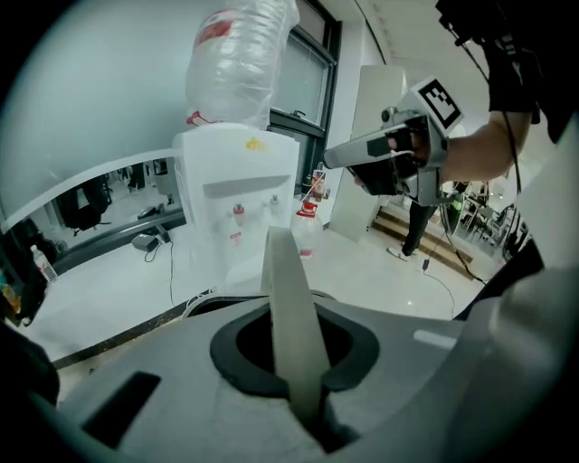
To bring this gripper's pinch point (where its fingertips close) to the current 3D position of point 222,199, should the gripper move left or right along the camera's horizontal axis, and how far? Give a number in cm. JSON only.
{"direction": "left", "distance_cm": 16.5}

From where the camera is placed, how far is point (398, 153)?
0.120 metres

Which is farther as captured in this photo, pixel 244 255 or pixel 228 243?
pixel 244 255

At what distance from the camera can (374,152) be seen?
12.3 cm

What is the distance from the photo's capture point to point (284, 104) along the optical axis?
868mm

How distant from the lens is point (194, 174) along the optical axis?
20.7 cm

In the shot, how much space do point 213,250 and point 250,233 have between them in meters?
0.132

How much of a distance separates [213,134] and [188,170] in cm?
7.8

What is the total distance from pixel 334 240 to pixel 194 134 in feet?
4.849

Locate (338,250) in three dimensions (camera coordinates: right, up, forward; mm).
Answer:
(495, -223, 1300)

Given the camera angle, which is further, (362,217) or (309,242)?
(362,217)

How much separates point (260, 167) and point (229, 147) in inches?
3.42

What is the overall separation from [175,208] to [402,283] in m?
1.892

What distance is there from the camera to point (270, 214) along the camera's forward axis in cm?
44.1

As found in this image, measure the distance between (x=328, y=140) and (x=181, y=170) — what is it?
1.515 m

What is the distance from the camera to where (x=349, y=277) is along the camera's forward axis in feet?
3.314

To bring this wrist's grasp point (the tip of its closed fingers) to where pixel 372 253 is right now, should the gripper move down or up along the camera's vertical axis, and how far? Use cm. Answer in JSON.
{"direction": "down", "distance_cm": 21.5}

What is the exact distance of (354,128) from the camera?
1.085 meters

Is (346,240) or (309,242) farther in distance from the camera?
(346,240)

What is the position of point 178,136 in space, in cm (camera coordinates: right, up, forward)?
(-21.8, 18.3, 19.4)

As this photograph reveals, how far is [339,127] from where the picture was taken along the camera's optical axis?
1177 millimetres

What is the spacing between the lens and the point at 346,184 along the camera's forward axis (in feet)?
4.426

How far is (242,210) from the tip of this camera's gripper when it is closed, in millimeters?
241

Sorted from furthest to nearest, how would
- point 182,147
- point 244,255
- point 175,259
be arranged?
point 175,259 > point 244,255 > point 182,147

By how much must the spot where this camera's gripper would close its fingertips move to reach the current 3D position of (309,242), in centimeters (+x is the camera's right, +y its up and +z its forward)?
(12.5, -3.8, 74.6)

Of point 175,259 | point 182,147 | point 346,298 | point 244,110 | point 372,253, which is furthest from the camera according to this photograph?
point 372,253

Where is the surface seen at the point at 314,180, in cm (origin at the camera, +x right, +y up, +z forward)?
(25.3, 48.1, 130.4)
